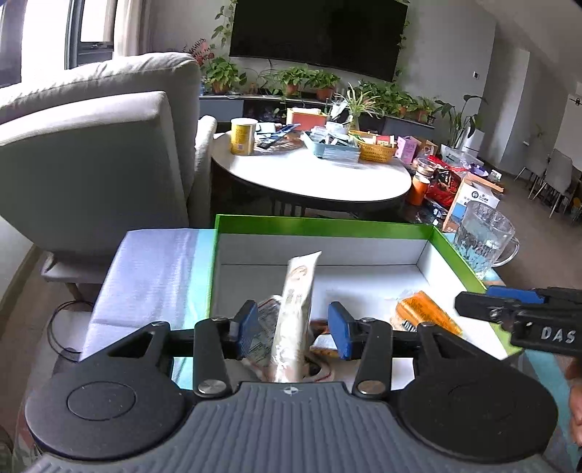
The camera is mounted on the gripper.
Prompt: Order pixel column 245, row 157 and the cream sachet @ column 295, row 309 by distance to the camera: which is closest?
Response: the cream sachet @ column 295, row 309

Prompt: What's the additional depth of pixel column 309, row 72 compared with pixel column 334, row 158? I need it in inches.
Response: 45.4 inches

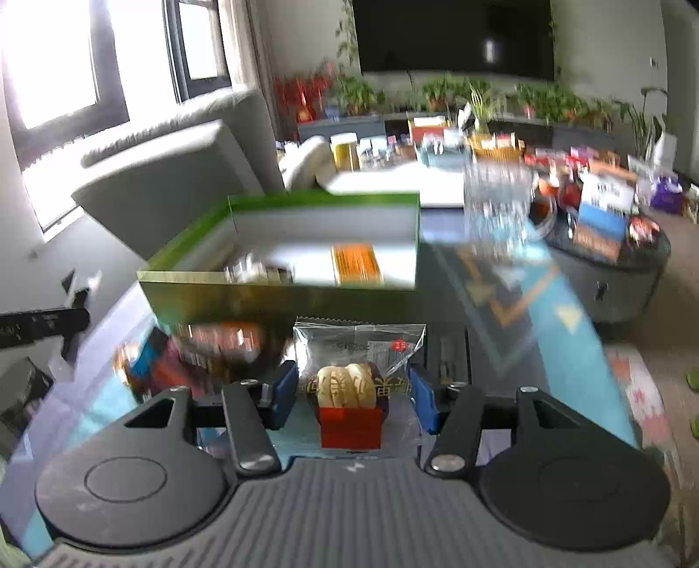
Prompt: Order the loose packets @ column 210, row 350 and pixel column 442, row 154 by distance to the camera: which is closest?
Response: the loose packets @ column 210, row 350

Prompt: What's the additional depth of pixel column 493, row 87 compared with pixel column 280, row 396? I need it in inches.
Response: 76.2 inches

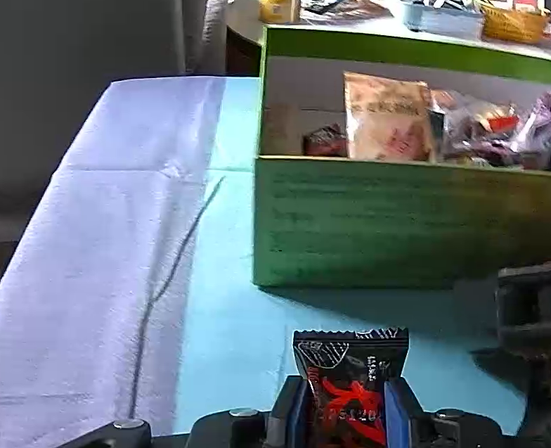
Prompt: Order the grey armchair @ column 11, row 29 and pixel column 287, row 269 by distance to the camera: which is closest?
Response: pixel column 287, row 269

Prompt: What's the additional depth of the lilac cloth @ column 95, row 233 compared with the green box @ column 412, row 233? I need it in inches.
Response: 1.9 inches

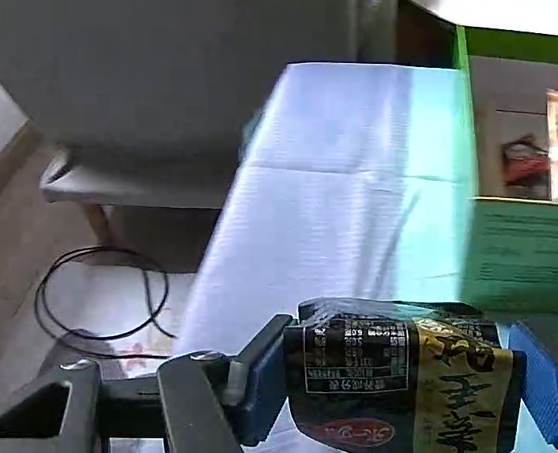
Prompt: Order the teal tablecloth @ column 338, row 170 and the yellow label @ column 464, row 394 by distance to the camera: which is closest?
Response: the yellow label

Prompt: What's the additional depth of pixel column 439, row 8 compared with pixel column 303, row 185? I need it in inches.
Response: 20.2 inches

